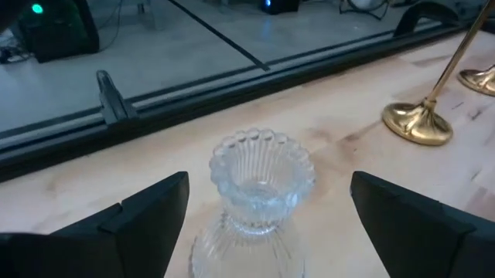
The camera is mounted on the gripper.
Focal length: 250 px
<question>would 10 cm of forward travel leave the gripper short of the tallest candle stick holder located at (411, 120)
(yes/no)</question>
<answer>yes</answer>
<question>Determine the left-right offset of the tallest candle stick holder located at (411, 120) from the fingertips. Use centimeters. Reply in plain English.</question>
<answer>Lining my fingers up with the tallest candle stick holder located at (411, 120) takes a sideways move of 16.9 cm to the right.</answer>
